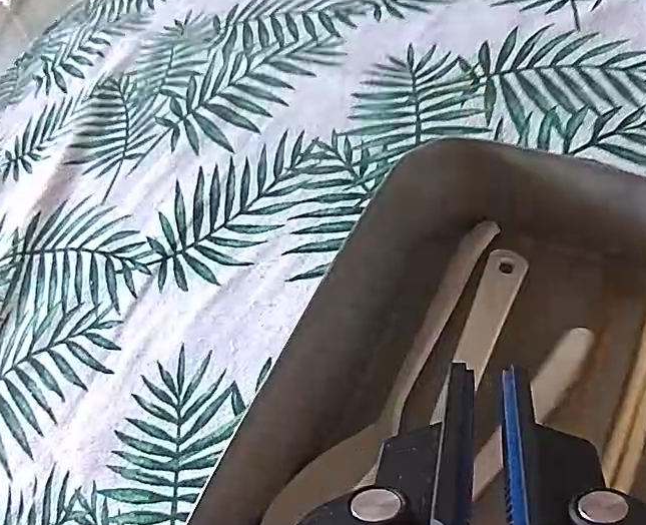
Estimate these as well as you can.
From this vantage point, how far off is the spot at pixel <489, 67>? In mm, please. 313 mm
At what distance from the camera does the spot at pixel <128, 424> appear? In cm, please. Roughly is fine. 26 cm
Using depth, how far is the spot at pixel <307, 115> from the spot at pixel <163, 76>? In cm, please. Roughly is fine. 14 cm
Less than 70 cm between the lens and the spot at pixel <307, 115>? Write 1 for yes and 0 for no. 1
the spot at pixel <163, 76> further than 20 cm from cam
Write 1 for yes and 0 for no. 1
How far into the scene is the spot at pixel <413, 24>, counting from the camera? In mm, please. 355 mm
